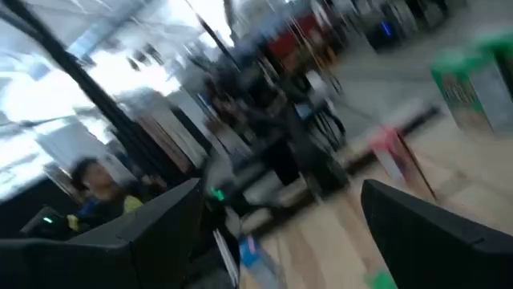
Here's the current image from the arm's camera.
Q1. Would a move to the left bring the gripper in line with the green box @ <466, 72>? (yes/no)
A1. no

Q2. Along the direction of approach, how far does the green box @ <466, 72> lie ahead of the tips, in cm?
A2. 26.4

